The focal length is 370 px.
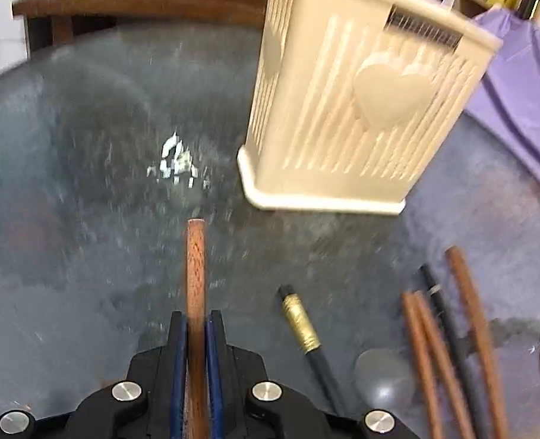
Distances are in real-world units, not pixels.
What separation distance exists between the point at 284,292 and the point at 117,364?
0.10 meters

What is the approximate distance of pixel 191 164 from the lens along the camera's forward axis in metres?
0.27

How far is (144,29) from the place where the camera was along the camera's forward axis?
450 millimetres

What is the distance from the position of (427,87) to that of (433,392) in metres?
0.18

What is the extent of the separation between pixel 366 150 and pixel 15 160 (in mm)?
253

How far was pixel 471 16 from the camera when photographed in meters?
1.02

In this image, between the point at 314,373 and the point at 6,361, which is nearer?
the point at 6,361

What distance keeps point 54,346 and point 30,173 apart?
0.14 metres

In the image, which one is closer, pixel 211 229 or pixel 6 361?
pixel 6 361

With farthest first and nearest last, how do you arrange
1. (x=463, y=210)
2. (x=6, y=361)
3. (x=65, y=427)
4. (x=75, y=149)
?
(x=463, y=210) > (x=75, y=149) > (x=6, y=361) > (x=65, y=427)

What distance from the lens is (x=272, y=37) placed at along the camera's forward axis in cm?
19.6

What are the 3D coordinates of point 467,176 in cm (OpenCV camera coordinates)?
(23.1, -4.8, 37.6)

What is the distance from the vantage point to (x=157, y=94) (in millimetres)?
327

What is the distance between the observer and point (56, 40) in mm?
619

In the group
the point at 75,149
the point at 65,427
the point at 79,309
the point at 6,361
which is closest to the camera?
the point at 65,427

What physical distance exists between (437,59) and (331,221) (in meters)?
0.13

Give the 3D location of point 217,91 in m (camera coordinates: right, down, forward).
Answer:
(-0.051, -0.131, 0.355)

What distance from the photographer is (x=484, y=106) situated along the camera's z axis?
0.70 metres

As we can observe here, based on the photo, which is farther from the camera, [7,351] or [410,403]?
[410,403]

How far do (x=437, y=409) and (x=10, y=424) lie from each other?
20.5cm

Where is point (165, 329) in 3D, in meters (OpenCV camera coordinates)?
(-0.052, 0.056, 0.174)

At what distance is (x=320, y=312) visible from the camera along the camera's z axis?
20.6 cm

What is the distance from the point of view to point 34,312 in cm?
15.6
